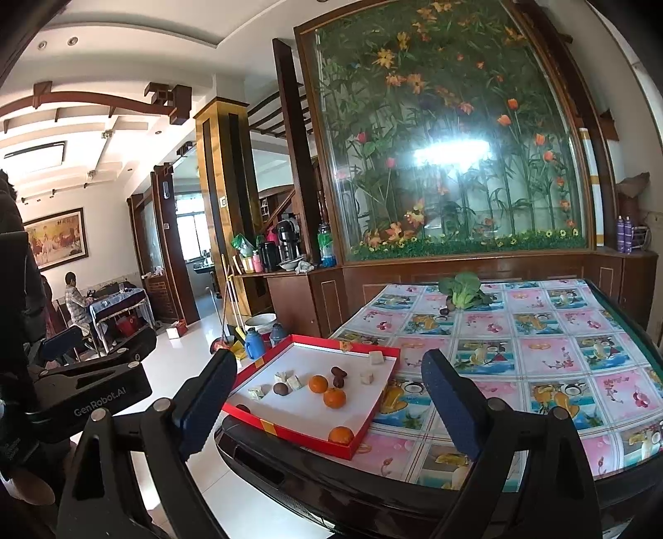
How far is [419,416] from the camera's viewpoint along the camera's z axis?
318mm

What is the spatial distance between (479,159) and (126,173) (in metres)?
5.338

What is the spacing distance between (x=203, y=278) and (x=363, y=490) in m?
5.241

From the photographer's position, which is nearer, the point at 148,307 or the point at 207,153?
the point at 207,153

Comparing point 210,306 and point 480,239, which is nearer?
point 480,239

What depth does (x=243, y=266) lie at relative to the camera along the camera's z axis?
219.2 cm

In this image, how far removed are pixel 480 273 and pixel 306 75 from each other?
192.0cm

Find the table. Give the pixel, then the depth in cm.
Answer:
(538, 353), 35.7 cm

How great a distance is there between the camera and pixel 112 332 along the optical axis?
2.794 metres

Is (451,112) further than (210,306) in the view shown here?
No

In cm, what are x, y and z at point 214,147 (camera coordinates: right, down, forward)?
(-110.1, -128.8, 205.9)

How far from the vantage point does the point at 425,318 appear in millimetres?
655

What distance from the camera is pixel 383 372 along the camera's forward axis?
1.460 feet

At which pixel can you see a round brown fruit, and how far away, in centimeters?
(281, 389), 40.3 centimeters

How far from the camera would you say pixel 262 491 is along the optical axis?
0.274 m

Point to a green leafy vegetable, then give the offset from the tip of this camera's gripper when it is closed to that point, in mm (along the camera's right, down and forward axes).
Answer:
[462,290], offset (374, -9, 514)

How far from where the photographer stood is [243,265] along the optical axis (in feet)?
7.146

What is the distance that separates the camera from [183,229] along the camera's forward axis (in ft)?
15.613

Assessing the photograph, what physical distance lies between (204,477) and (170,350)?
6.852 feet

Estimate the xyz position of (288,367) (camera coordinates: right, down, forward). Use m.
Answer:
(-0.083, 0.178, 0.501)

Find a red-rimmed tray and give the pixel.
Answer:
(289, 429)
